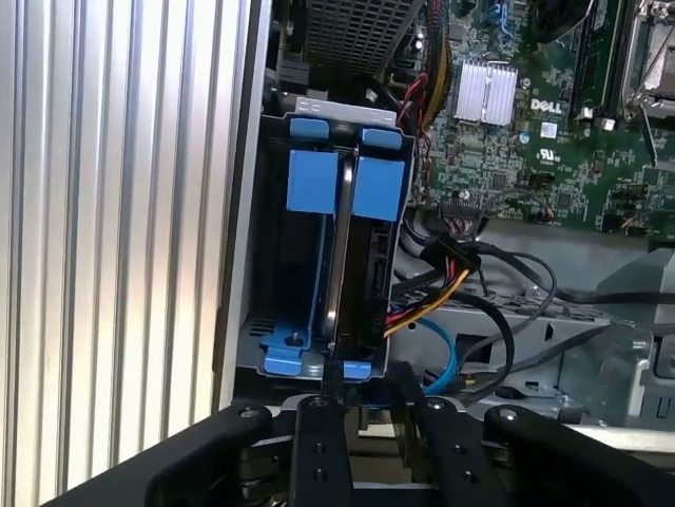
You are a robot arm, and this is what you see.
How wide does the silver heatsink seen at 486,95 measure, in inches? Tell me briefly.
Somewhere near 1.7 inches.
